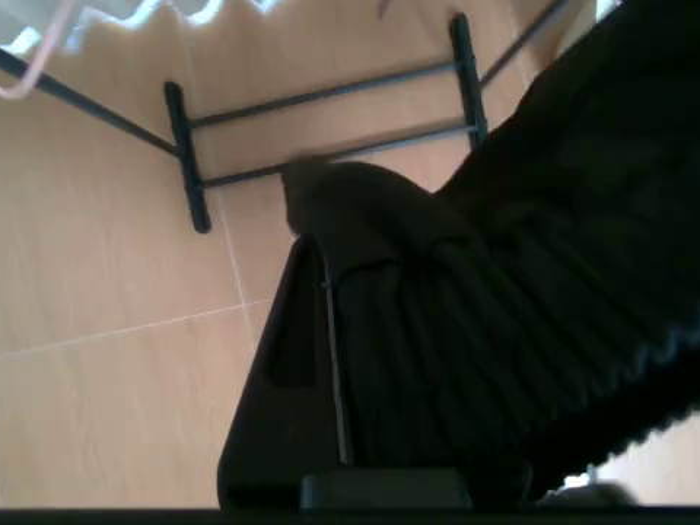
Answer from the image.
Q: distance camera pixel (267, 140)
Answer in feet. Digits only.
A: 4.1
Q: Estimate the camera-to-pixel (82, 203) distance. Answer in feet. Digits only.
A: 4.0
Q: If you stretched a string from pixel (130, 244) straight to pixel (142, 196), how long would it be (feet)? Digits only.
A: 0.4
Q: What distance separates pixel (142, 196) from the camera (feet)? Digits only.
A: 4.1
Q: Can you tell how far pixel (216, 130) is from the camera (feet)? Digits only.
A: 4.1
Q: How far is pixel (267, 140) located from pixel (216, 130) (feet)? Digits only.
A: 0.5
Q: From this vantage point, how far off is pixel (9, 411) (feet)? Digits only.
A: 4.0
